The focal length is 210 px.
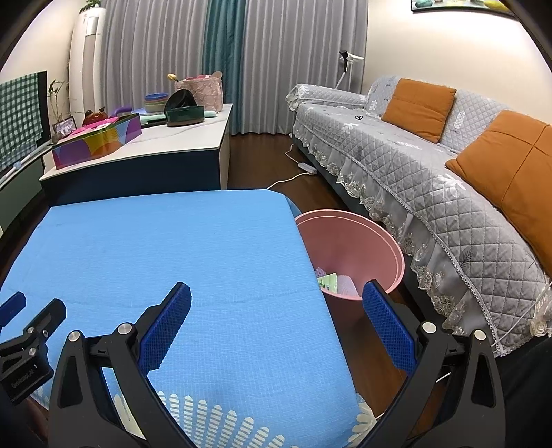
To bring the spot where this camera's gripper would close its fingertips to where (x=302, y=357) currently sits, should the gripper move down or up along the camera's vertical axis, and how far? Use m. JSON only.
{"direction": "down", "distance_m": 0.104}

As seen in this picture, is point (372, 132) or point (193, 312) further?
point (372, 132)

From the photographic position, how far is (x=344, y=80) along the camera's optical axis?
5.853 feet

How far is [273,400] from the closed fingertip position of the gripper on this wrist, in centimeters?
13.4

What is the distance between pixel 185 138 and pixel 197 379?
0.519m

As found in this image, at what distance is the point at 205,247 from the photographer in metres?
0.317

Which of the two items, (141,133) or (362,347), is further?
(141,133)

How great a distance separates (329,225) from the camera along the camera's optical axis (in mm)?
498

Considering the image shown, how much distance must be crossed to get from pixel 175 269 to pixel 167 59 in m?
2.297

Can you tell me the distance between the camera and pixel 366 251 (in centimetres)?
47.9

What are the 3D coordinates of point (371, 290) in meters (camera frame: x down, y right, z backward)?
(0.034, 0.051, -0.101)

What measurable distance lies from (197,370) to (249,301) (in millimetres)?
107

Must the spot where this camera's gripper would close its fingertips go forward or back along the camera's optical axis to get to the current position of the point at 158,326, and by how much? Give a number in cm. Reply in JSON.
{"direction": "back", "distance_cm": 5.8}

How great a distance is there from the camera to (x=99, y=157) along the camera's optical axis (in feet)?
1.233

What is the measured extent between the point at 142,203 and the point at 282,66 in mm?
2095

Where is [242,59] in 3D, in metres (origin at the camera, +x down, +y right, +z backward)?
(-1.659, -0.329, -1.601)

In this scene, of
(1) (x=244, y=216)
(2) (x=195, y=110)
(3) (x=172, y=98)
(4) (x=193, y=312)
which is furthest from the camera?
(3) (x=172, y=98)

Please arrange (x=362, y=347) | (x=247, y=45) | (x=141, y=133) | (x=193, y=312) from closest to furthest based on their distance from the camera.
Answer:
(x=193, y=312)
(x=362, y=347)
(x=141, y=133)
(x=247, y=45)

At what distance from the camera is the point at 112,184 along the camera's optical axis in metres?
0.392

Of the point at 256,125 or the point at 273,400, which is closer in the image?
the point at 273,400

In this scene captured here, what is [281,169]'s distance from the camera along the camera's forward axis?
54.84 inches

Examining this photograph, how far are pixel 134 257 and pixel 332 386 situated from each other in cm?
32.7

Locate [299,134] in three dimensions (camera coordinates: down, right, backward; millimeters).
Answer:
(-714, 181, -1531)

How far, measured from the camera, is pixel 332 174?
1.069 metres

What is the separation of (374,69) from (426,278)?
2.195m

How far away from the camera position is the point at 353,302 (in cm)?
29.8

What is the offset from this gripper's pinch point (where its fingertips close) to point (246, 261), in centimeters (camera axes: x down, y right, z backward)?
(1.4, -4.3, -17.3)
